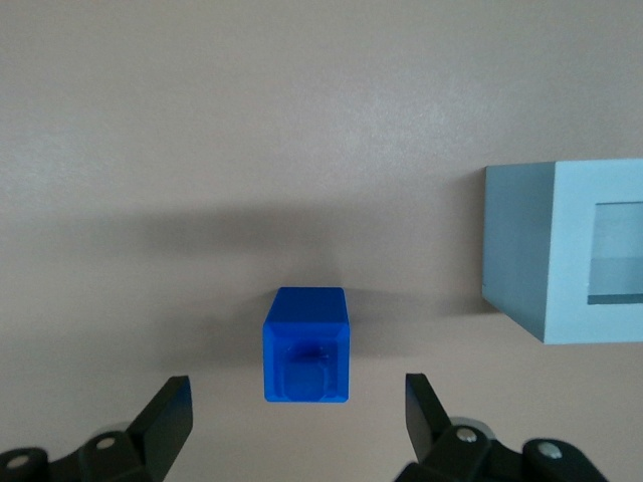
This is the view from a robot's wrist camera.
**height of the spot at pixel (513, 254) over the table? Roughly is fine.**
43 mm.

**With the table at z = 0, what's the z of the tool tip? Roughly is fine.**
114 mm.

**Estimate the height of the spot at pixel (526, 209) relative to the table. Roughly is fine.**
54 mm.

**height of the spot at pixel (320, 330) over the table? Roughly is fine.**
67 mm.

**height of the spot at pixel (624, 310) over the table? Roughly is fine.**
78 mm.

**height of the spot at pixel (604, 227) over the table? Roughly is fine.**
68 mm.

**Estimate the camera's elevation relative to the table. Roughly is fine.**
258 mm.

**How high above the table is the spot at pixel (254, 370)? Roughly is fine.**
0 mm.

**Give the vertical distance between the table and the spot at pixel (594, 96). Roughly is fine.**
0 mm.

